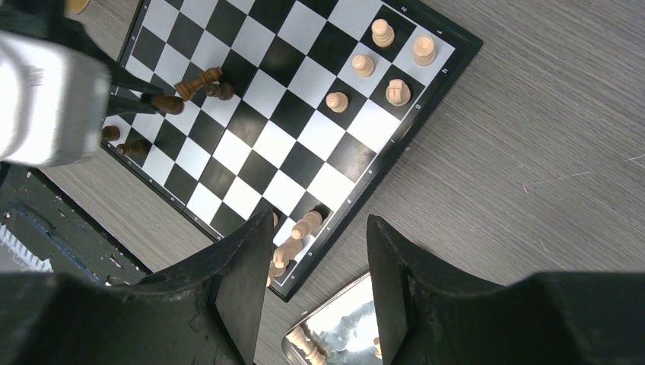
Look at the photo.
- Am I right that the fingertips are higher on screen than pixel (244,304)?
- Yes.
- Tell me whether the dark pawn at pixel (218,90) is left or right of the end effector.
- Looks like left.
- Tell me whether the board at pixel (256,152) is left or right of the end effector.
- Looks like left.
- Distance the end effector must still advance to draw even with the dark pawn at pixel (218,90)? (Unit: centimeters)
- Something like 15.8 centimeters.
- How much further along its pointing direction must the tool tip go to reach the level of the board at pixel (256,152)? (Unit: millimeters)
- 132 millimeters or so.
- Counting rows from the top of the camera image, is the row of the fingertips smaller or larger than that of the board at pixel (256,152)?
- The row number is larger for the fingertips.
